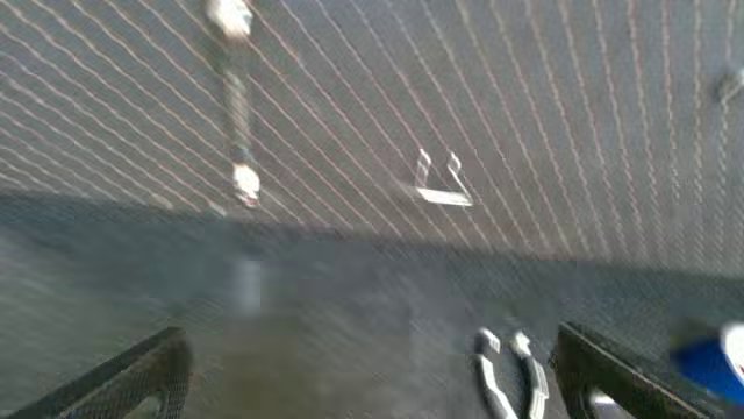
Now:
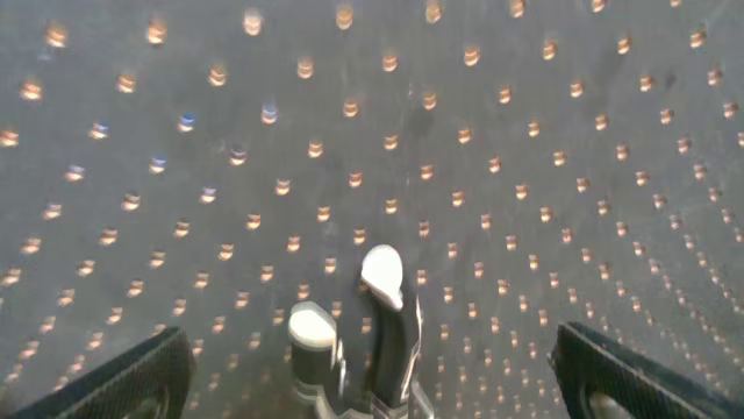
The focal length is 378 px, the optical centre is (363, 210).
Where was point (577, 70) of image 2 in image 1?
[604, 67]
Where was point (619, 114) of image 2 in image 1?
[616, 93]
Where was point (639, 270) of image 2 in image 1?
[600, 180]
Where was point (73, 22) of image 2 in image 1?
out of view
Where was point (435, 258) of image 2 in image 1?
[505, 142]
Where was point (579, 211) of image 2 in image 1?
[582, 137]
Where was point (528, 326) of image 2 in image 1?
[533, 197]
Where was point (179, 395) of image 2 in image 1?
on the gripper
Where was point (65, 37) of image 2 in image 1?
out of view
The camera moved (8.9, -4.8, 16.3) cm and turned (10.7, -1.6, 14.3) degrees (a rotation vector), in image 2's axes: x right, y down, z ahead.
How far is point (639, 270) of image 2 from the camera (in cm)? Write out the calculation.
Match in image 1: (600, 180)
Lens distortion: small
With the camera's turn undone = (600, 180) rotated by (-10.7, 1.6, -14.3) degrees = (606, 191)
Shift in y = 191 - 270 = -79 px
Pixels from centre = 191 - 210 = -19 px
Depth = (focal length * move down - pixels from centre * move ahead) / shift = (378 * (-4.8) - (-19) * 16.3) / (-79) = (-1814.4 - (-309.7)) / (-79) = -1504.7 / (-79) = 19.0 cm
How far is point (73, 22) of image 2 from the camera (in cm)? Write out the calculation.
Match in image 1: out of view, so can't triangulate
Depth by eye: about 9.9 cm
